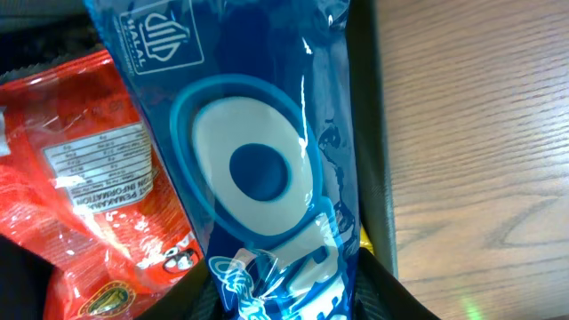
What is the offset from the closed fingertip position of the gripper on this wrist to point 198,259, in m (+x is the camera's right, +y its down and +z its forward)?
(-0.047, 0.020, 0.060)

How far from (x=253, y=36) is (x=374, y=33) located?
0.118m

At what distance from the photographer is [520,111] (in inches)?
7.04

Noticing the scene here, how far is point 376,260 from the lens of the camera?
8.2 cm

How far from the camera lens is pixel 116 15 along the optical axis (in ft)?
0.183

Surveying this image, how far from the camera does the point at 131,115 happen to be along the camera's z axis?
0.117 meters

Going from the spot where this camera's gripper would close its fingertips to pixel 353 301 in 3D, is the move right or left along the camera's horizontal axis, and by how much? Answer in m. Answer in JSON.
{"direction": "right", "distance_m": 0.019}

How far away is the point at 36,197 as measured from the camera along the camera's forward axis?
0.116 meters

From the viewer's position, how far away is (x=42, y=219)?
13.4 cm

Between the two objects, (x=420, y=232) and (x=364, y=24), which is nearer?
(x=364, y=24)

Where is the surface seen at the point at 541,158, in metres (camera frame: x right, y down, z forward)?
(0.176, -0.001, 0.197)

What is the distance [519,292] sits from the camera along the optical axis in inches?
10.51

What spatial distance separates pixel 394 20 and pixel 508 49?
70 millimetres

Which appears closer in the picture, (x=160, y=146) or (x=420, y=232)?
(x=160, y=146)

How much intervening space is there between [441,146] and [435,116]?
0.022 m

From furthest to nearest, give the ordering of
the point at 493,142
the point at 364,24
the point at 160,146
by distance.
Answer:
the point at 493,142 → the point at 364,24 → the point at 160,146

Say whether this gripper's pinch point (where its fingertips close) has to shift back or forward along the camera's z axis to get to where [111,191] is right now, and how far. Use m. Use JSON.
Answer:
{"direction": "forward", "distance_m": 0.023}

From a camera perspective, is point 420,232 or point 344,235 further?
point 420,232

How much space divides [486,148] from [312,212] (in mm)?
179

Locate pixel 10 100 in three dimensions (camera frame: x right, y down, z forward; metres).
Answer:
(-0.107, -0.023, 0.111)

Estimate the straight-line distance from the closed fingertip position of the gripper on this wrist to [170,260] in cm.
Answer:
7.9

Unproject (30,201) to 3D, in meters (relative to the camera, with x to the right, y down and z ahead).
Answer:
(-0.108, 0.017, 0.121)

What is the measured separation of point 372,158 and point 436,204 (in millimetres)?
69

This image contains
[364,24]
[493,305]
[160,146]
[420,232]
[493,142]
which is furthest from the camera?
[493,305]

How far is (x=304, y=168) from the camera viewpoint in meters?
0.063

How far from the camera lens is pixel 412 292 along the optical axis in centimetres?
25.7

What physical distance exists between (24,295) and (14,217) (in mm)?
53
